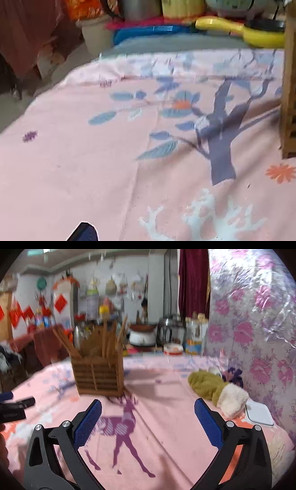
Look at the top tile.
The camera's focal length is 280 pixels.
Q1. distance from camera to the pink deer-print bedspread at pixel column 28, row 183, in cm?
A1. Roughly 29.2 centimeters.

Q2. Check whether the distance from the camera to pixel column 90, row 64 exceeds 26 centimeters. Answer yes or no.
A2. Yes.

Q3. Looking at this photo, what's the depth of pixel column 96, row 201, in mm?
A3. Roughly 250 millimeters.

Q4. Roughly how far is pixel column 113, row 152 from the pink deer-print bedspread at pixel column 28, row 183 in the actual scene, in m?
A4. Roughly 0.107 meters.

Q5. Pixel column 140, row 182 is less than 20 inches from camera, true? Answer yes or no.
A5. Yes.

